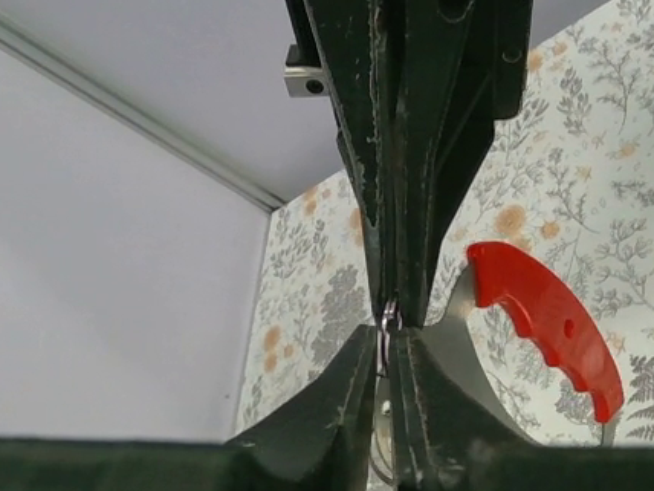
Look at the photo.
Depth of the surface at <622, 188> from the viewer (inches)? Answer: Around 21.1 inches
Taking depth into account, what's the distance between the surface at <278, 40> and the surface at <72, 314> (inches)? Answer: Around 17.6 inches
From this vantage point, how far off is the surface at <208, 80> (inches)? Answer: Around 35.4 inches
nearer the camera? the surface at <284, 43> or the surface at <436, 419> Answer: The surface at <436, 419>
